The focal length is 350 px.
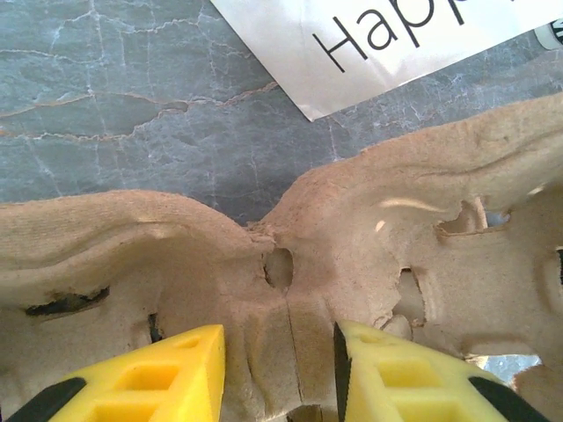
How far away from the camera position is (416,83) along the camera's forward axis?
22.5 centimetres

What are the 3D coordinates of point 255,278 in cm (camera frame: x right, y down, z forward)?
(-0.6, 1.9, 9.8)

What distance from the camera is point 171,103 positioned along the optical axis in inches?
5.72

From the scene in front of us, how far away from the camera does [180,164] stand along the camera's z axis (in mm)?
147

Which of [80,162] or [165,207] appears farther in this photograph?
[80,162]

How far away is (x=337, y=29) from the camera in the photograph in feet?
0.409

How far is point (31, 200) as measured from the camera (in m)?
0.120

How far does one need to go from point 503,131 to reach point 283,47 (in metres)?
0.101

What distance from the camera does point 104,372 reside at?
0.066 metres

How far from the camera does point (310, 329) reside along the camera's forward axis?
9.0 cm

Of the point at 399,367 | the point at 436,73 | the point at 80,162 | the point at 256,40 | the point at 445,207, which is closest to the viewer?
the point at 399,367

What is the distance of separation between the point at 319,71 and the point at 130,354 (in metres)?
0.126

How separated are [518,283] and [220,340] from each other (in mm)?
86

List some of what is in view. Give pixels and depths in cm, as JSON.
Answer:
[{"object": "grey stone-look table", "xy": [132, 105], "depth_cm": 13.7}]

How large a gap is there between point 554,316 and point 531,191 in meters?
0.035

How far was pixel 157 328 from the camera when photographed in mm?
111

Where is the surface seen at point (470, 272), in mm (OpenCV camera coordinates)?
(60, 19, 106)

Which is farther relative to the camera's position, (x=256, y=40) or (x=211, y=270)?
(x=256, y=40)
